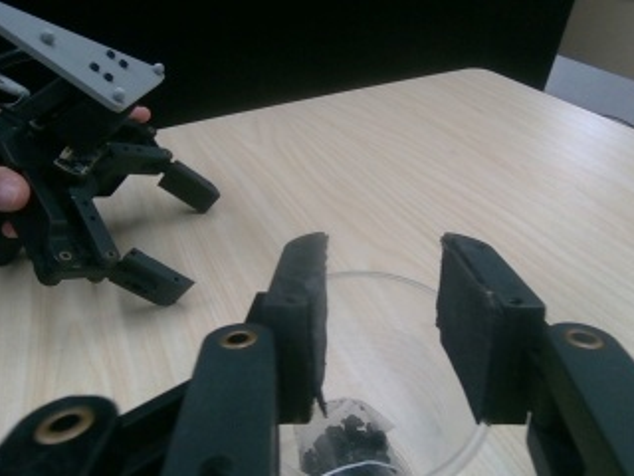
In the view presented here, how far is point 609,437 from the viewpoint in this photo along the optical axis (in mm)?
48

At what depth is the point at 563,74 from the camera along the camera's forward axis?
191.3 cm

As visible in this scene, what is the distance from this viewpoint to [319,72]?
0.861 m

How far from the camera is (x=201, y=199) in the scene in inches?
12.83

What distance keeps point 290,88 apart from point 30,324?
69.5 cm

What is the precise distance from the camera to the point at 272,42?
2.587ft

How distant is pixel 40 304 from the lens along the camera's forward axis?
0.871 ft

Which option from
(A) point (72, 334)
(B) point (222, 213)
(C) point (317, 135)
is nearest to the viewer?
(A) point (72, 334)

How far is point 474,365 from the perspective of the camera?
0.081m

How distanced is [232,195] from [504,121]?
0.292 meters

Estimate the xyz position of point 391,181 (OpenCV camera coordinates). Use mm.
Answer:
(63, -47, 359)

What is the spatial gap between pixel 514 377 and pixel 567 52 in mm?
1835

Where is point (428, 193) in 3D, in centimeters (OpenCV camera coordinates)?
(9.1, -3.6, 34.3)

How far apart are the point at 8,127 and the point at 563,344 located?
0.881 feet

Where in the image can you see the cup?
(377, 278)

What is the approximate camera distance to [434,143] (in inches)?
16.06

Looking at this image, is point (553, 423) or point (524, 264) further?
point (524, 264)

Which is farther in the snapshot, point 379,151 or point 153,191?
point 379,151
